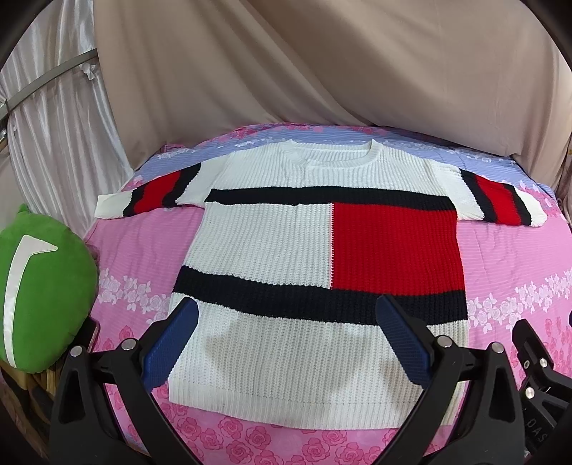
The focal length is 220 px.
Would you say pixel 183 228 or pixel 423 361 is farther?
pixel 183 228

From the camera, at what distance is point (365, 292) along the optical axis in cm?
26.3

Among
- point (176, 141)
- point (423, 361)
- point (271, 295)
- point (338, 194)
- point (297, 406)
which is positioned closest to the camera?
point (423, 361)

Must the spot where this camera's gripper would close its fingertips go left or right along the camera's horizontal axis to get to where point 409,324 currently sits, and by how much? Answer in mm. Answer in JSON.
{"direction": "right", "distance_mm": 53}

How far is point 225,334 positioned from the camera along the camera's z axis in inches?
10.06

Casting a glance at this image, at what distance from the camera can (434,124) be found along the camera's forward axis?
0.441m

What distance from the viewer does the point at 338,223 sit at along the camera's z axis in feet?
1.120

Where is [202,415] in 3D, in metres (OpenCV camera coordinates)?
(-0.104, 0.226, 0.191)

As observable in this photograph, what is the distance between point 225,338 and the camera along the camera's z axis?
252 millimetres

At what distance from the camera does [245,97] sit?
0.550 metres

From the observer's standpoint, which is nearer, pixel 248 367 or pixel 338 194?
pixel 248 367

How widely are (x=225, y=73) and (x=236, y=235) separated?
47.7 centimetres

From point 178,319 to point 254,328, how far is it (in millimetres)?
193

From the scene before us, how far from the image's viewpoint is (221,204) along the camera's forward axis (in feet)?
1.327

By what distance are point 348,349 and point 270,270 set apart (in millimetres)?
152

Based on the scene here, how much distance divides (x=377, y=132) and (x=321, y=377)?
60.8 cm

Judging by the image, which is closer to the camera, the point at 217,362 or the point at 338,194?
the point at 217,362

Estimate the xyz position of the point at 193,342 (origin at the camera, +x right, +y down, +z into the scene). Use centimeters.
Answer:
(-12.2, 14.2, 24.7)

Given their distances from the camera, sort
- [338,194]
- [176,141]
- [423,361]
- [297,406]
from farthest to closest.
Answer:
[176,141] → [338,194] → [297,406] → [423,361]

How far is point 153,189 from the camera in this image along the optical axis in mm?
485

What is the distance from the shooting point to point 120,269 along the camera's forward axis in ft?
1.151

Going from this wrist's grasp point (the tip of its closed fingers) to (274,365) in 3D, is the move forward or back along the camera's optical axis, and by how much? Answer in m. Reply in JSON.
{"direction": "forward", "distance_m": 0.098}

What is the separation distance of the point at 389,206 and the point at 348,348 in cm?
24.2

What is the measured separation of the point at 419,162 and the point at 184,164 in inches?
23.83

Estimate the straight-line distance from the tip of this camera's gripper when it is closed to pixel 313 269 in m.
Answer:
0.175

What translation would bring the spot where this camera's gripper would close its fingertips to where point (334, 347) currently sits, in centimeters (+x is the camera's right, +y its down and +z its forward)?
(5.8, 10.1, 10.4)

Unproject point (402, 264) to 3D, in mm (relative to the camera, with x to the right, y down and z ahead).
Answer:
(165, 43, 280)
